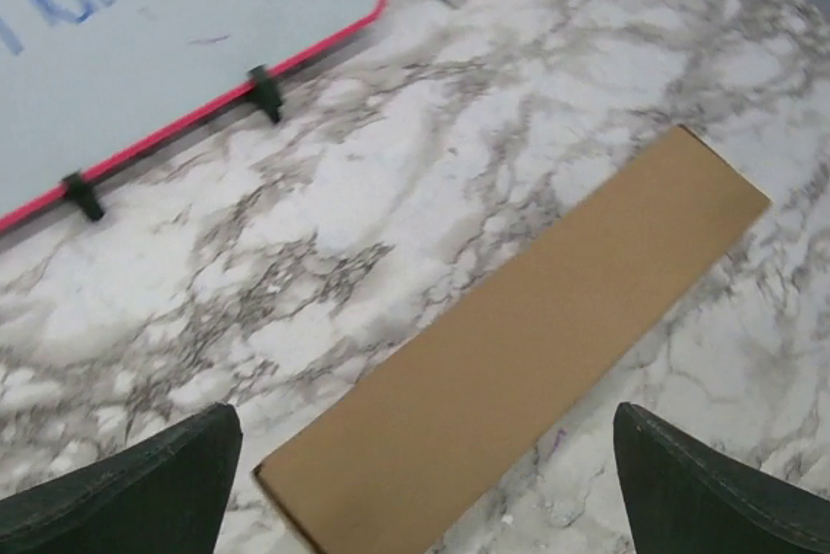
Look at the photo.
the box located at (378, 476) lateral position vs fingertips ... left 1.9 cm
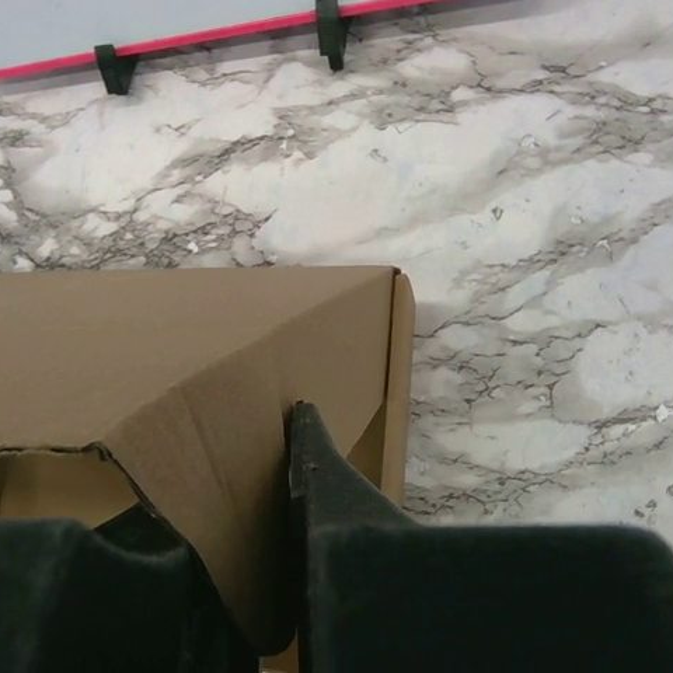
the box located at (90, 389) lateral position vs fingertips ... left 2.6 cm
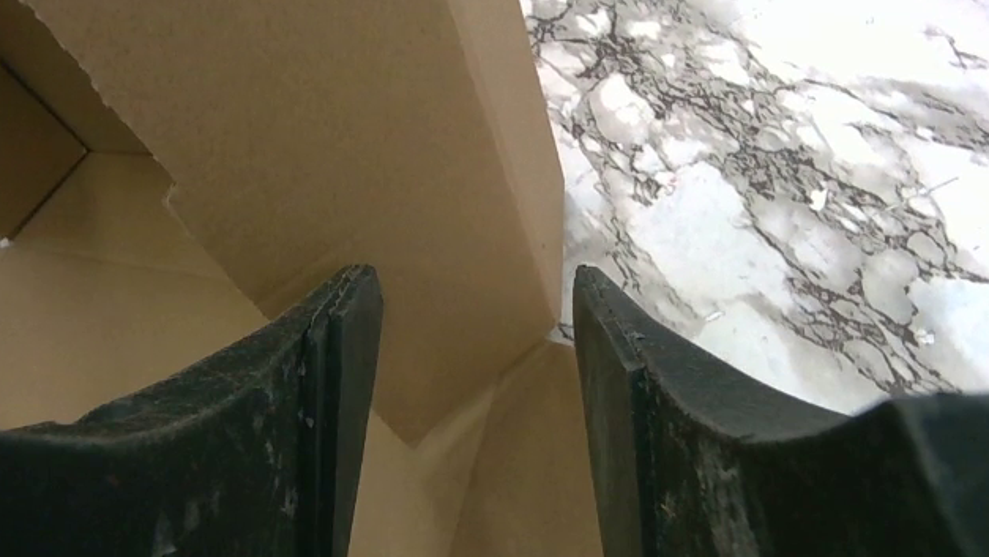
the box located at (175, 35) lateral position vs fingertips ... left 4.4 cm
